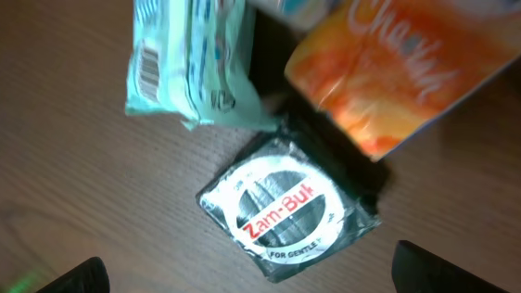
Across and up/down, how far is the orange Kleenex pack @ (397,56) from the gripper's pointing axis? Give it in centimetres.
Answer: 5.0cm right; 6.3cm up
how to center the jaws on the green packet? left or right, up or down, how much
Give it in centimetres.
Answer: 1.9cm left; 5.8cm up
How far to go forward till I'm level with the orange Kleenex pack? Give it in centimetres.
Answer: Around 3.0cm
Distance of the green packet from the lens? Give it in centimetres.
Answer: Around 11.1cm
